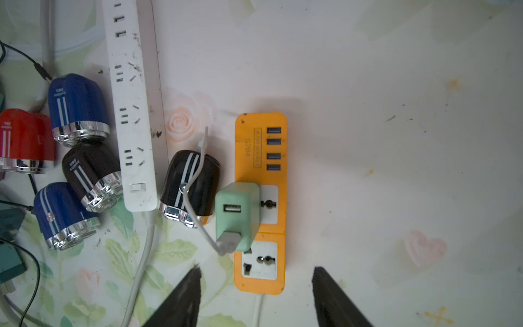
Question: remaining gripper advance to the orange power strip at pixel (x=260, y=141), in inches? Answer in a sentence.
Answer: Projected onto the approach axis, the distance from the fingertips to the orange power strip at pixel (x=260, y=141) comes to 4.0 inches.

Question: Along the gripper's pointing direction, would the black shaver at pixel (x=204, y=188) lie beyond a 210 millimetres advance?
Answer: nope

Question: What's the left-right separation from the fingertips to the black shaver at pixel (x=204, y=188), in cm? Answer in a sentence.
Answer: Measured left/right from the fingertips, the black shaver at pixel (x=204, y=188) sits 5.3 centimetres left.

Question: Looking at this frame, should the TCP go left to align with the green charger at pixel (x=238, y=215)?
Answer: yep

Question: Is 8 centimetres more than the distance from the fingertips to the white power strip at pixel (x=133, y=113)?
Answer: nope

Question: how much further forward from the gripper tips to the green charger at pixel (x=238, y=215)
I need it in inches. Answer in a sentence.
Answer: In the gripper's forward direction, the gap from the tips to the green charger at pixel (x=238, y=215) measures 1.5 inches.

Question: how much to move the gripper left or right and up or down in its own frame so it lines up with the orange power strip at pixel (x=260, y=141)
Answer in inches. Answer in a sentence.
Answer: The sideways and vertical offset from the gripper's axis to the orange power strip at pixel (x=260, y=141) is 0.1 inches right and 1.4 inches up.

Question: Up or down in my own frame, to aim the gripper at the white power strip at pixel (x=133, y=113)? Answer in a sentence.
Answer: To aim directly at the white power strip at pixel (x=133, y=113), the end effector must shift, in its own frame, up.

